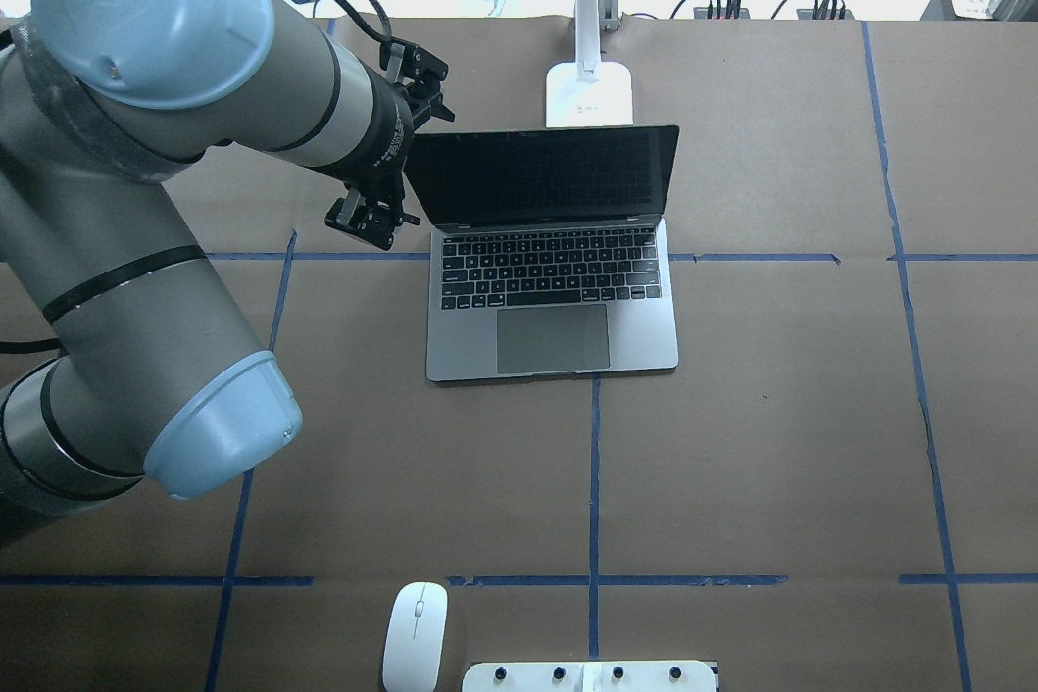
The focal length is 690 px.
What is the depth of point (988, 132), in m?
0.974
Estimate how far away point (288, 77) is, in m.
0.324
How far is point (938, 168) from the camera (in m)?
0.949
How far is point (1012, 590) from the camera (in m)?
0.759
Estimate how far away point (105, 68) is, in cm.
26.6
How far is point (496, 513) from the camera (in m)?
0.783
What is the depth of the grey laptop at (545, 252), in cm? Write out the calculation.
Edge pixels: (428, 256), (662, 249)
Physical size ≈ 30.3 cm
Size in pixels = sqrt((662 - 428)^2 + (256 - 249)^2) = 234 px
Depth = focal length * physical size / size in pixels = 690 * 30.3 / 234 = 89.3 cm
